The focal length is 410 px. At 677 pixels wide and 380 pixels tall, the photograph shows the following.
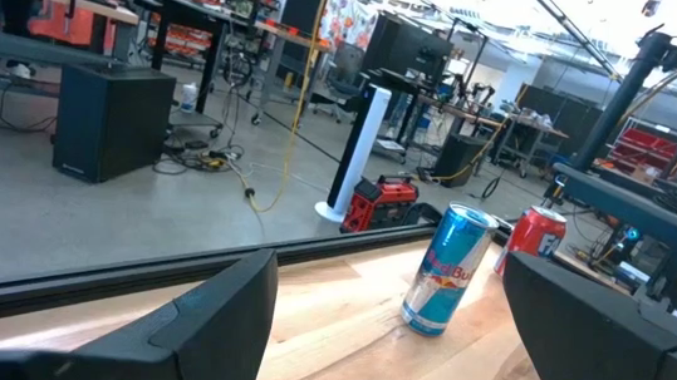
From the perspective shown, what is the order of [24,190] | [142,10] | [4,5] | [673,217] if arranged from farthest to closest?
[142,10] → [4,5] → [24,190] → [673,217]

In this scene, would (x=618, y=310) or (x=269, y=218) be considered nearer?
(x=618, y=310)

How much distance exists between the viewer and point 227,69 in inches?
149.67

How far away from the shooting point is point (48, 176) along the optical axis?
2.032 m

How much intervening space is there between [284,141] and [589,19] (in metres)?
3.622

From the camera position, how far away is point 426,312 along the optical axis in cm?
40.3

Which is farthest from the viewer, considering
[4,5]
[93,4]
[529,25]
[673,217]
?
[529,25]

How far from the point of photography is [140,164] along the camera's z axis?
95.14 inches

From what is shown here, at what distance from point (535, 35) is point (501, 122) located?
1190 millimetres

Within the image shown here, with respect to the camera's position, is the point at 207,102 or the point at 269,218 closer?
the point at 269,218

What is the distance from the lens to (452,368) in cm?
38.0

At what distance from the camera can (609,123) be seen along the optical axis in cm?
104.6

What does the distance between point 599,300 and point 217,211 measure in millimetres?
2305

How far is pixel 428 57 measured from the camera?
154.04 inches

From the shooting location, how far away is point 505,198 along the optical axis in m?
4.370

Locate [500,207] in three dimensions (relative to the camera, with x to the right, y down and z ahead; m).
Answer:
(1.629, 0.177, 4.011)

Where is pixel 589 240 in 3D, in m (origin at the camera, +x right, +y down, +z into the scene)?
(2.429, 0.485, 3.799)

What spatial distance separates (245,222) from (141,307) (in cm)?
195.0

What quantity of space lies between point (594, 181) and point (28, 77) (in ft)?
10.303

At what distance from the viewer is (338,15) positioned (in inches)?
186.34

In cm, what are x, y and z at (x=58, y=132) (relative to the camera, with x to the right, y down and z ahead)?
(-137.0, -28.2, 203.8)

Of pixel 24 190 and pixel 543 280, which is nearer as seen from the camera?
pixel 543 280

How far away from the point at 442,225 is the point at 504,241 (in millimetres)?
429
